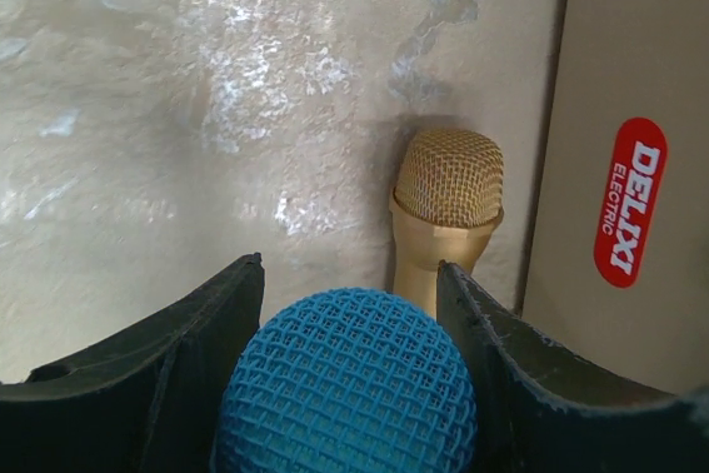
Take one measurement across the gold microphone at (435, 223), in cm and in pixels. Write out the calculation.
True span ≈ 4.4 cm
Endpoints: (393, 223), (499, 223)
Apparent span = 499 - 393 = 106 px
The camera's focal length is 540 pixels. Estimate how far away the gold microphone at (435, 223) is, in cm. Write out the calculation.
Distance = focal length * true span / apparent span = 540 * 4.4 / 106 = 22.4 cm
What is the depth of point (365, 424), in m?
0.087
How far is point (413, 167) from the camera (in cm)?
22.0
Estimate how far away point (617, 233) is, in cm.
23.8
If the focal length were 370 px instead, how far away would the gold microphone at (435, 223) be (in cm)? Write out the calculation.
Distance = focal length * true span / apparent span = 370 * 4.4 / 106 = 15.4 cm
